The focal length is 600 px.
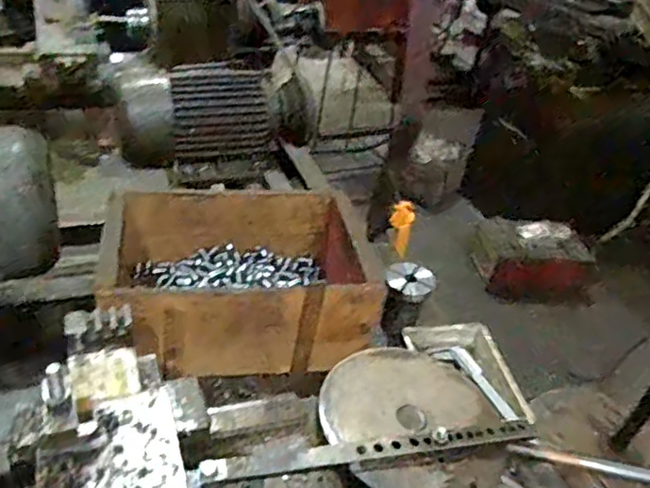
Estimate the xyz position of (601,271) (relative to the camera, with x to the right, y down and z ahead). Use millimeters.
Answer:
(957, 96, 2195)

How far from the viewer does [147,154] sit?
1.042m

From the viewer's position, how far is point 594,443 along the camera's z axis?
1.692m

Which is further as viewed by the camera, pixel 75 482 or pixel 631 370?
pixel 631 370

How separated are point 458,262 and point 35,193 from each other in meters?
1.877

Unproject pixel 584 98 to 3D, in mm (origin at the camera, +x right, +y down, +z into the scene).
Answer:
(918, -519, 2238)

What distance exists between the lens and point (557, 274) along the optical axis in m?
2.245

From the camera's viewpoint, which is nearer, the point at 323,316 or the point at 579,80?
the point at 323,316

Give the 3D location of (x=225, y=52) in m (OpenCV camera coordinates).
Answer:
(-0.232, -0.442, 1.359)

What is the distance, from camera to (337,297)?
0.751 m

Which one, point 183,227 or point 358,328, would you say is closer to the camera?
point 358,328

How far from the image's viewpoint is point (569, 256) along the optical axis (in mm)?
2344

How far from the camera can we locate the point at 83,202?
1.272 metres

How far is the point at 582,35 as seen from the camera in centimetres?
215.6

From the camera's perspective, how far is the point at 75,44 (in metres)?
1.232

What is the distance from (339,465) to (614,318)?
72.39 inches

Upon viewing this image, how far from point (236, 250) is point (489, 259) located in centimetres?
158.0

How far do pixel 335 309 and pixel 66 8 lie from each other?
2.422 metres

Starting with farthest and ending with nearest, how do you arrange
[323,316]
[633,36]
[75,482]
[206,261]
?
[633,36] → [206,261] → [323,316] → [75,482]

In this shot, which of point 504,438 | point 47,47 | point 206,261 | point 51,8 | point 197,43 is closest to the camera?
point 504,438

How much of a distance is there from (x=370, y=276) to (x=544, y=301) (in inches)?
54.10

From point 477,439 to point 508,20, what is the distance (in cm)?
239.7

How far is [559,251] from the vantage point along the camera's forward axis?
91.19 inches
